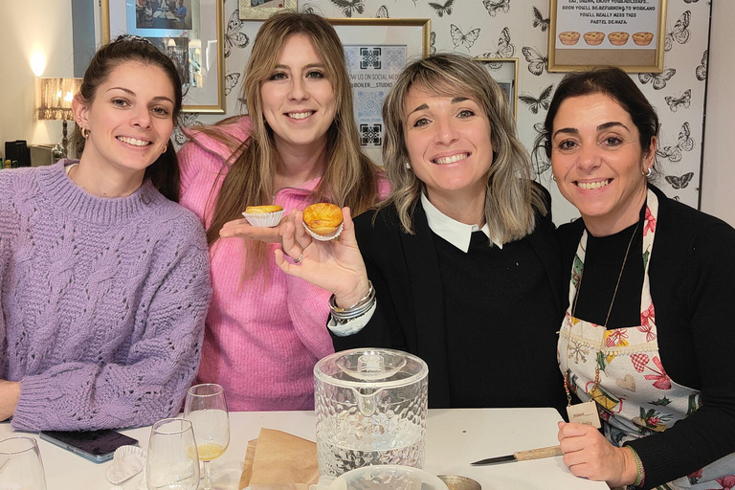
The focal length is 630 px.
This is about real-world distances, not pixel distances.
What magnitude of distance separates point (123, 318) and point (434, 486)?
1.10 m

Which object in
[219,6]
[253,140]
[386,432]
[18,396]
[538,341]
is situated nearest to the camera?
[386,432]

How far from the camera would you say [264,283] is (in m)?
1.98

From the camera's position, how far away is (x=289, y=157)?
2184 millimetres

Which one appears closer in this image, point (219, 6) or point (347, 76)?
point (347, 76)

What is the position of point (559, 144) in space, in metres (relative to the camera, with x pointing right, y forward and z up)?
(0.53, 1.77, 0.28)

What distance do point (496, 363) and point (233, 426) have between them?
2.48 ft

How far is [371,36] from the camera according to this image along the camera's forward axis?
3020 millimetres

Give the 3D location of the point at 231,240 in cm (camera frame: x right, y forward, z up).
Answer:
(-43, 201, 1)

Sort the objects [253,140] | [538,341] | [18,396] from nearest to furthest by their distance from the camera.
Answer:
[18,396] < [538,341] < [253,140]

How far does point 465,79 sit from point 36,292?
130 centimetres

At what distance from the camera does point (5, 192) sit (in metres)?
1.71

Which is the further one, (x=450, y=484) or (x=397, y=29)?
(x=397, y=29)

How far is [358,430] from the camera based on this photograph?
1.05 meters

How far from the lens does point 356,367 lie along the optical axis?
1.13 meters

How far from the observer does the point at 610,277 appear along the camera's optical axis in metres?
1.70

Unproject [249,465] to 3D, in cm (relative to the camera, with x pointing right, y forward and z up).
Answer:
(-24, 130, -45)

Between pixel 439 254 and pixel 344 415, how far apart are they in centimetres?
90

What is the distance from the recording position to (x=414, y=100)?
187cm

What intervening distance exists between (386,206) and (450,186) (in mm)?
253

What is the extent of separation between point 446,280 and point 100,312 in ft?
3.12

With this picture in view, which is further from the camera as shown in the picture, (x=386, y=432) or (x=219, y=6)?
(x=219, y=6)

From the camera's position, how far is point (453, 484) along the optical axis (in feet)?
3.88
